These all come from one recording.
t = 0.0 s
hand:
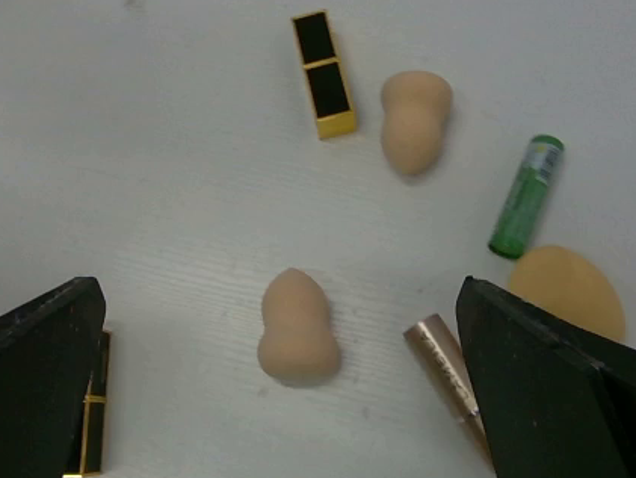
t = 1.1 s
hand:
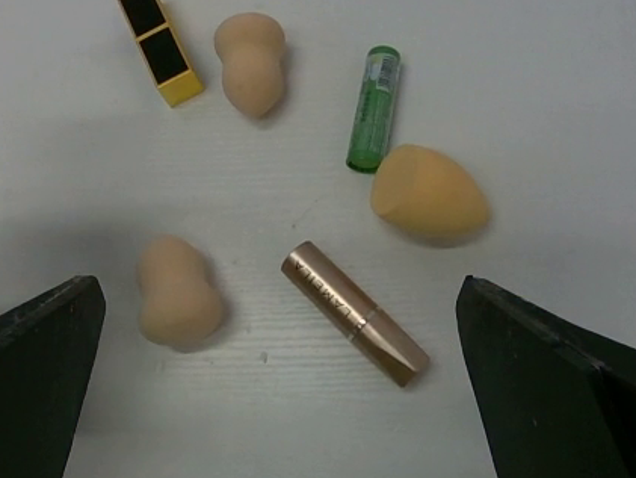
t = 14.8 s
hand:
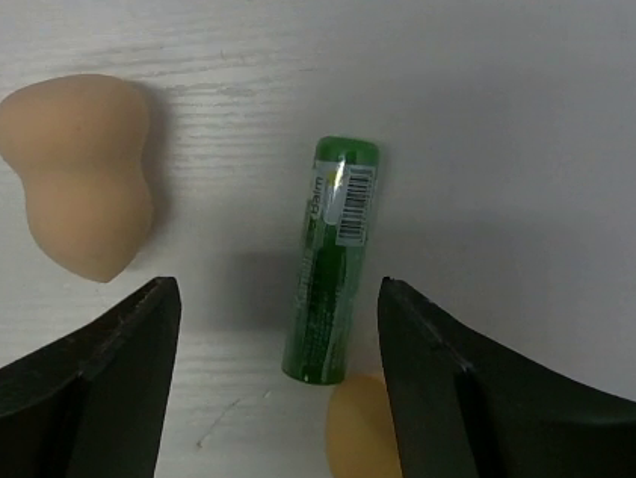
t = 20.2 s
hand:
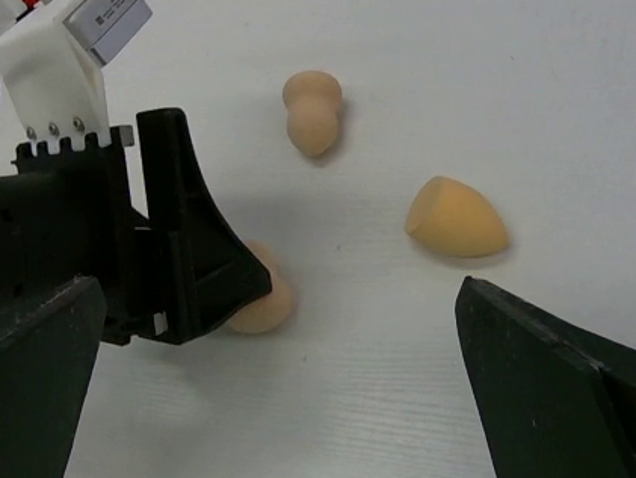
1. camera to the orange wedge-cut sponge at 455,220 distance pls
~12.0 inches.
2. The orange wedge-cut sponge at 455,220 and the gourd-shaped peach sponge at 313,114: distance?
~4.5 inches.
